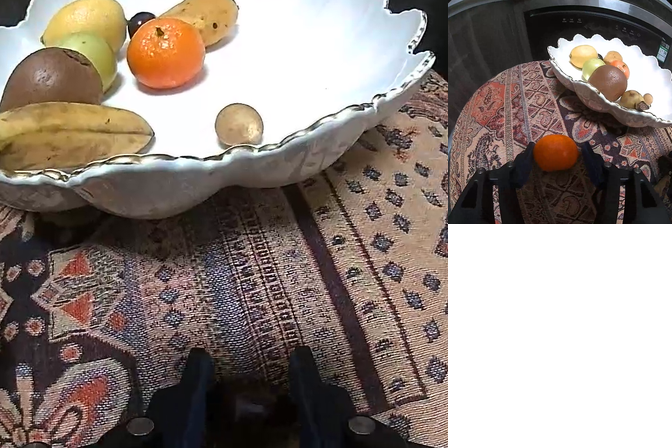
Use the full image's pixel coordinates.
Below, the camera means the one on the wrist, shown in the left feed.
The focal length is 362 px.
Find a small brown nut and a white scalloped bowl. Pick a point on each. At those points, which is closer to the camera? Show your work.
Small brown nut: at (239, 125), depth ~ 16.0 cm
White scalloped bowl: at (331, 55), depth ~ 20.2 cm
Compare the depths: 16.0 < 20.2
Closer: small brown nut
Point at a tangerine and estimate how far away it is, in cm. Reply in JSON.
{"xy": [166, 52], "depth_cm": 17.6}
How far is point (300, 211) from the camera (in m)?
0.163
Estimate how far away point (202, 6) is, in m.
0.202
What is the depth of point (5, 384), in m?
0.120
